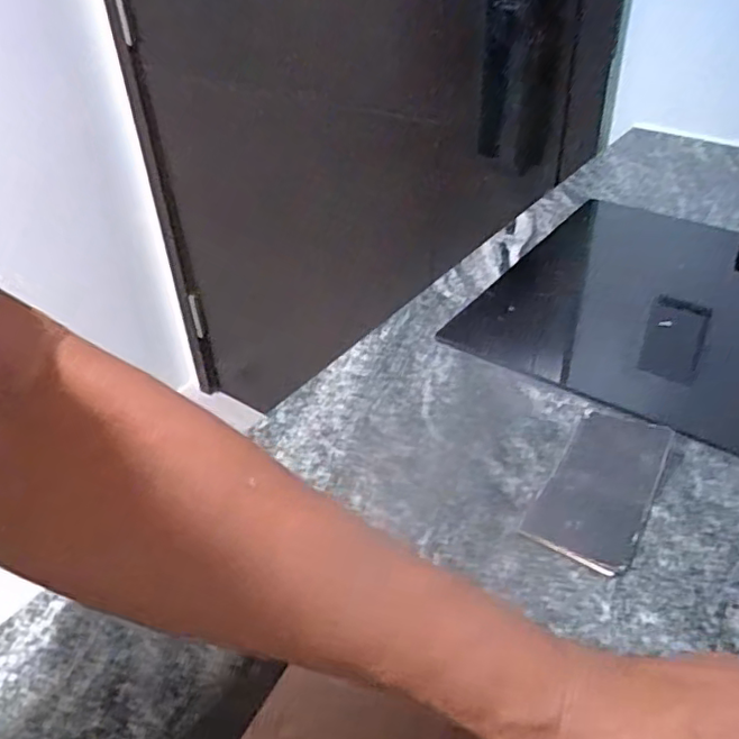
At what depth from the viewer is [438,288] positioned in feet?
1.820

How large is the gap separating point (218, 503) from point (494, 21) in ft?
3.055

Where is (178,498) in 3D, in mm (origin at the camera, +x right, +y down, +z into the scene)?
(-64, 43, 227)

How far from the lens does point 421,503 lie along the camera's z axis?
37.8 cm

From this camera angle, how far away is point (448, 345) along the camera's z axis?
490mm

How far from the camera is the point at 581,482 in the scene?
0.382 meters

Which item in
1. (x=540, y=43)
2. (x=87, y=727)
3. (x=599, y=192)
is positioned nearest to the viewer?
(x=87, y=727)

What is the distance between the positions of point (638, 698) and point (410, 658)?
0.075 m

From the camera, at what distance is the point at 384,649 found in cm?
22.8

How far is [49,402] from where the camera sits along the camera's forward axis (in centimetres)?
21.9

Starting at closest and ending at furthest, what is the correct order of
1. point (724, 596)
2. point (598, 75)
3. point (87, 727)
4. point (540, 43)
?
point (87, 727) < point (724, 596) < point (540, 43) < point (598, 75)

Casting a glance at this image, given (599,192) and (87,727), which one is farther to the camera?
(599,192)

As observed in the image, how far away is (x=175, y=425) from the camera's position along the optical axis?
9.08 inches

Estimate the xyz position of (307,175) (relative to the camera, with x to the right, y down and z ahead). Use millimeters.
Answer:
(-112, -348, 1217)

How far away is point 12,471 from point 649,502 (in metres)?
0.308

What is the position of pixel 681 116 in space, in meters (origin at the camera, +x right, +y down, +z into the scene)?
(0.515, -0.419, 1.119)

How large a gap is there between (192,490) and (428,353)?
285 mm

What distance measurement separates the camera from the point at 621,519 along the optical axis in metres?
0.356

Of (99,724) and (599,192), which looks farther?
(599,192)

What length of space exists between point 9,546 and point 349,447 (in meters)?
0.215

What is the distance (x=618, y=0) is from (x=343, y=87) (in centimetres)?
39.9

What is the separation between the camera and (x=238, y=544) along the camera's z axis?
230mm

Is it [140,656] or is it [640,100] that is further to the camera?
[640,100]
